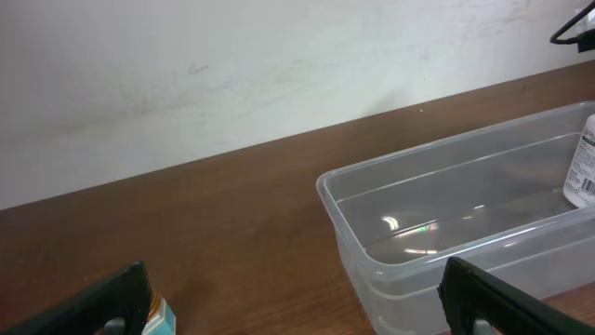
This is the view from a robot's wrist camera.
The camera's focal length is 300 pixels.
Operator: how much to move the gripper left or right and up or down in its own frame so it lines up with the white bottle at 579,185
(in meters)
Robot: right: 0.302 meters, down: 0.086 meters
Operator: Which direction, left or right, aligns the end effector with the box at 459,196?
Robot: right
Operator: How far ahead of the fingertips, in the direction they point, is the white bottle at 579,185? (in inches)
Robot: 8.2 inches
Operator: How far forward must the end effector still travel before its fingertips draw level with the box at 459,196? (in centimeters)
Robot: 22.0 centimeters
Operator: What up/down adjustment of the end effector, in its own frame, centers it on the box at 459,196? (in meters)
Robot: down: 0.106 meters
